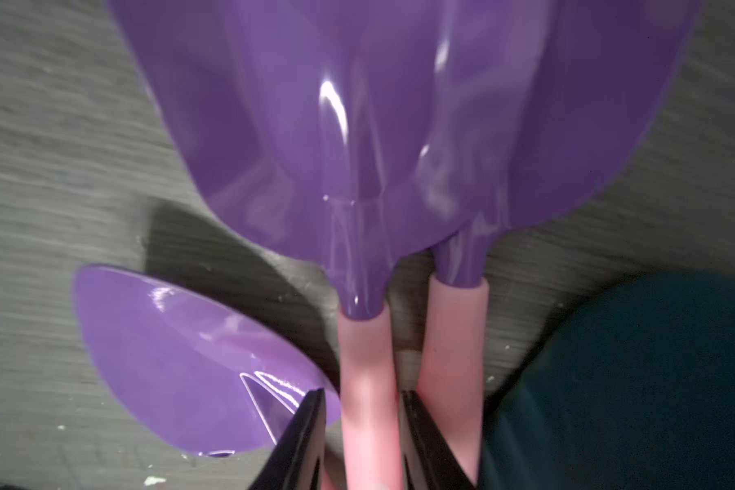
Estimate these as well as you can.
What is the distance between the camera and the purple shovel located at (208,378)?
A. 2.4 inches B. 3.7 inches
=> B
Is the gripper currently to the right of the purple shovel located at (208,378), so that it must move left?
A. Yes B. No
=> A
